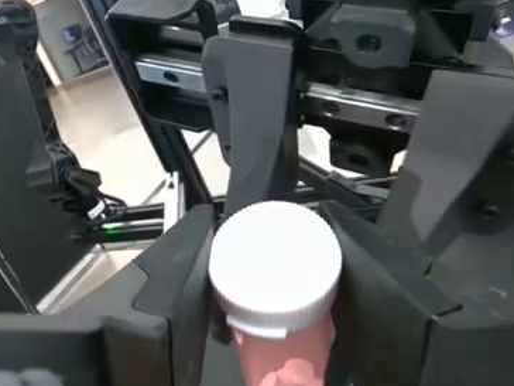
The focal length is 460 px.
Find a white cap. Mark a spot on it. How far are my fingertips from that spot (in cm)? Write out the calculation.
Where the fingertips would meet: at (263, 220), depth ~ 10.9 cm
White cap: at (276, 262), depth ~ 9.0 cm
Forward = object depth - fingertip depth = 9.0 - 10.9 = -1.9 cm
Right of the fingertips ~ 0.1 cm
Down from the fingertips ~ 0.5 cm
Total distance = sqrt(forward**2 + right**2 + down**2) = sqrt((-1.9)**2 + 0.1**2 + 0.5**2) = 2.0 cm
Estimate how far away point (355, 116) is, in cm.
14.9
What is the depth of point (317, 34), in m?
0.147
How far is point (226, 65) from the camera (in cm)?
14.2
